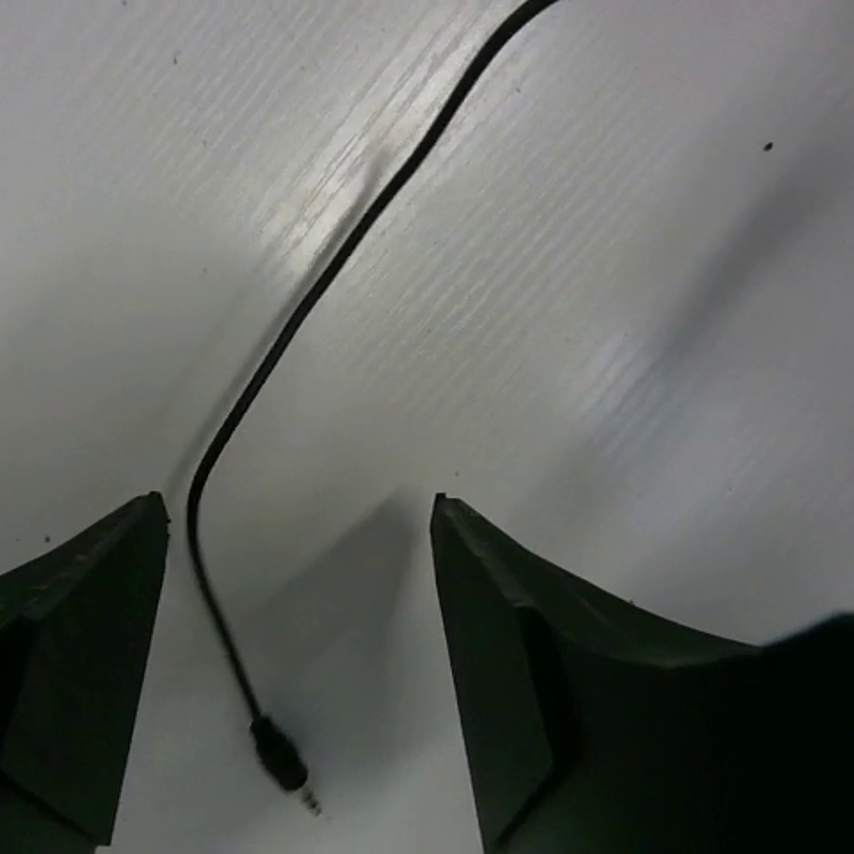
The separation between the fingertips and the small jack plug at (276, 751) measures 6.5 centimeters.
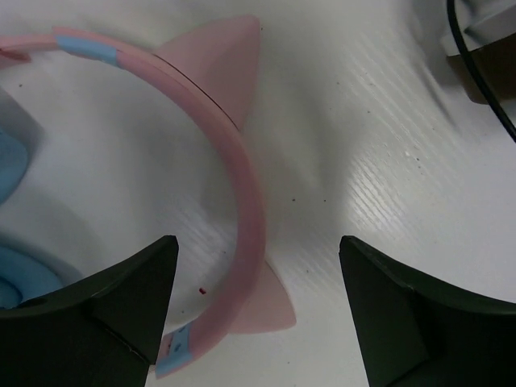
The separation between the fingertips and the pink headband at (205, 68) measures 8.7 centimeters.
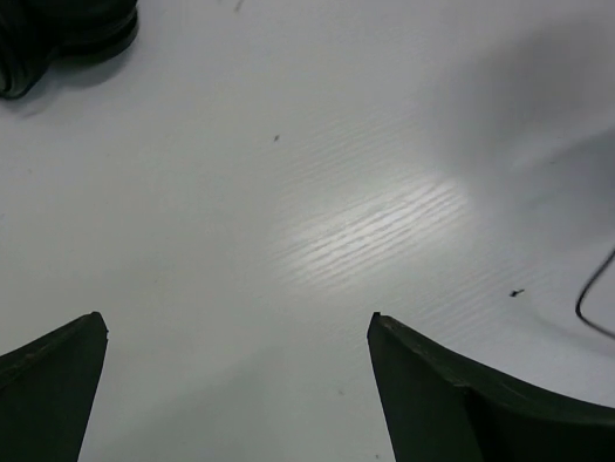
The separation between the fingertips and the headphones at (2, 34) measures 21.4 centimeters.
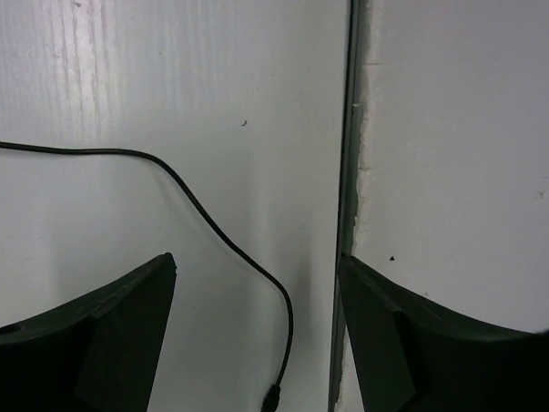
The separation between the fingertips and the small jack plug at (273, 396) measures 11.2 centimeters.
